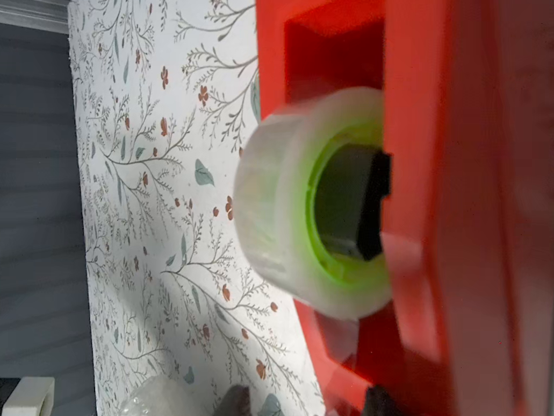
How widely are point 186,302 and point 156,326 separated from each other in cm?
9.3

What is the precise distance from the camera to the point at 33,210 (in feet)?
2.248

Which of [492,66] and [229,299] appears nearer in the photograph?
[492,66]

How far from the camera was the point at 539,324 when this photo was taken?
90 millimetres

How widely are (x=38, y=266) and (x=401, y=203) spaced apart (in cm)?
78.2

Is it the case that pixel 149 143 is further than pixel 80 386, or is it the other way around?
pixel 80 386

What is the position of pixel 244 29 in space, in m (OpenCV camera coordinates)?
(-0.018, -0.098, 0.214)

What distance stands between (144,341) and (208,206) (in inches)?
9.40

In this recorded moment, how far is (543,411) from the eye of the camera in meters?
0.100

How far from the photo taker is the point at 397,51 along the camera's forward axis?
2.57 inches

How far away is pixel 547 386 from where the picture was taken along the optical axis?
101mm

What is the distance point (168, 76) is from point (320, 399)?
0.254 m

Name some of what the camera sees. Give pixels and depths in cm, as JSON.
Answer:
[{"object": "dispenser", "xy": [480, 162], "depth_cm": 6.7}]

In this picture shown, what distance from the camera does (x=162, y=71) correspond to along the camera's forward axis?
317 mm

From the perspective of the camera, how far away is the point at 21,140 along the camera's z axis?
26.09 inches

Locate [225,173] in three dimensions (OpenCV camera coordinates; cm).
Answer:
(-3.3, -2.2, 24.7)

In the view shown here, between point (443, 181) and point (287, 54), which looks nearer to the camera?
point (443, 181)

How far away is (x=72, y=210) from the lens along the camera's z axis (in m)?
0.718
